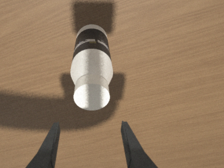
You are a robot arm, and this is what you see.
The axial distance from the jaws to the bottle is 0.050 m.
